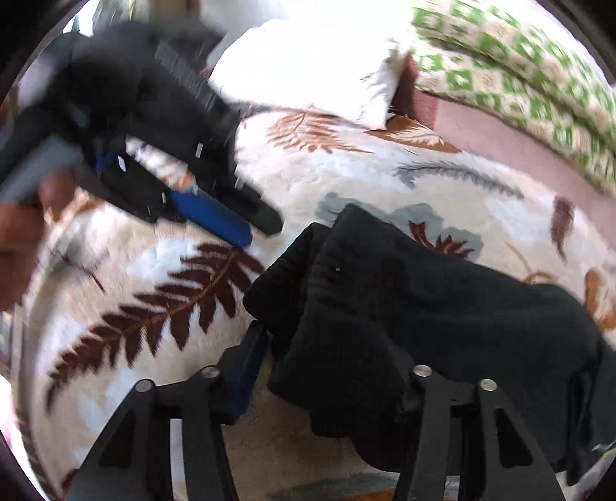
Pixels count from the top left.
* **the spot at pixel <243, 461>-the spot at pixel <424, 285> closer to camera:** The spot at pixel <243, 461>.
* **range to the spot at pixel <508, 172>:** 285 millimeters.
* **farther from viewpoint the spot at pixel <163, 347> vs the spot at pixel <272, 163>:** The spot at pixel <272, 163>.
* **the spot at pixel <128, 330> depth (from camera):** 116 millimeters.
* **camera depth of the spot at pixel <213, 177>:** 99 millimeters.
